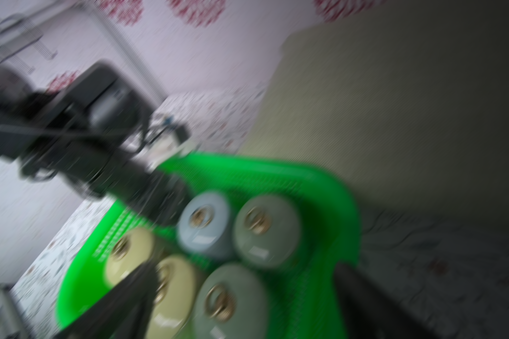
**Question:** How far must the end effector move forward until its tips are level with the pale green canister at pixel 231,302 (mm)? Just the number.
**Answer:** 43

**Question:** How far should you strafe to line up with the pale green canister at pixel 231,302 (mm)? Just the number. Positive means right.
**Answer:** -14

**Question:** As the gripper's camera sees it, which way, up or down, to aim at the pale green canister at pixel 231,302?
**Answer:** down

